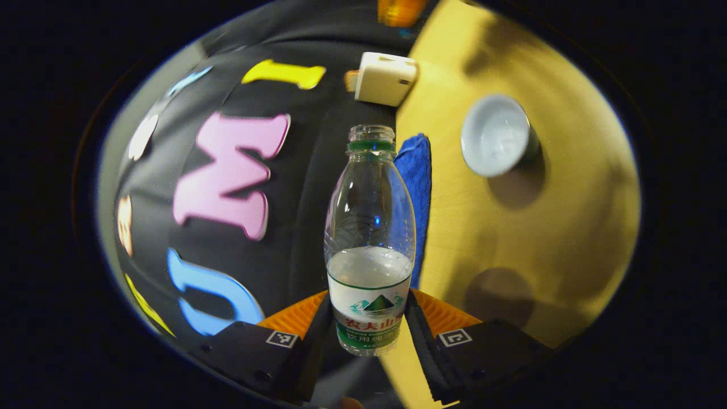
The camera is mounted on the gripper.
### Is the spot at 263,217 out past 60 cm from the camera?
nope

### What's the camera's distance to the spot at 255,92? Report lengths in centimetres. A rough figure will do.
40 cm

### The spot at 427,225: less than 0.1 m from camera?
nope

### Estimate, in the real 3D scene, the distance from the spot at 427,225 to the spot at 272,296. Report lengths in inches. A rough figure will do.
16 in

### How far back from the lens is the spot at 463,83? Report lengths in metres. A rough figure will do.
0.21 m

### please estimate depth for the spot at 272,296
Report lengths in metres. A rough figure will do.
0.36 m

